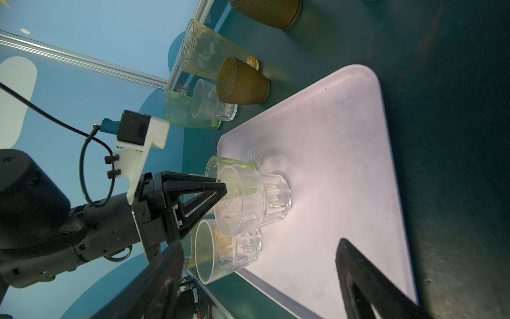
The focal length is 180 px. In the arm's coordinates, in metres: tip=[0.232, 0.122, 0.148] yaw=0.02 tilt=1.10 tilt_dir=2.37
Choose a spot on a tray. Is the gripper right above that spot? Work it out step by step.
Tray: at (317, 140)
Going straight down, the gripper lands at: (371, 228)
Error right in the picture: about -0.051 m
Error up in the picture: about 0.095 m
Picture right, in the arm's axes = (cos(yaw), sin(yaw)) = (cos(0.02), sin(0.02)) = (1.000, 0.020)
Picture up, in the arm's axes = (-sin(yaw), cos(yaw)) = (-0.020, 1.000)
Move = error right * picture right + error up * picture up = -0.051 * (1.000, 0.020) + 0.095 * (-0.020, 1.000) = (-0.053, 0.094) m
Goal = tip + move = (0.232, 0.122) + (-0.053, 0.094) = (0.179, 0.216) m
Distance to move = sqrt((-0.053)^2 + 0.094^2) = 0.108 m
Lined up (within 0.02 m)? 0.108 >= 0.02, so no
